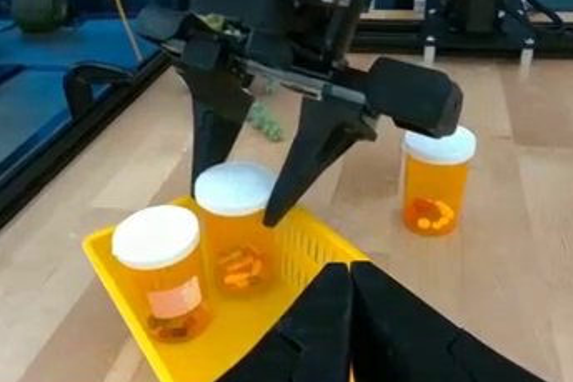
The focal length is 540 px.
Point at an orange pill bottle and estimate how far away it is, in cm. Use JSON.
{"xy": [437, 157], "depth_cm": 33.5}
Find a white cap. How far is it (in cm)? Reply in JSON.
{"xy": [155, 236], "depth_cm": 27.9}
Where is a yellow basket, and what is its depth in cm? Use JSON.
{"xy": [189, 364], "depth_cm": 29.1}
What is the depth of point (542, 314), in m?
0.31
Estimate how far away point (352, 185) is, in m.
0.42
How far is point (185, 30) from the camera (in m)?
0.31
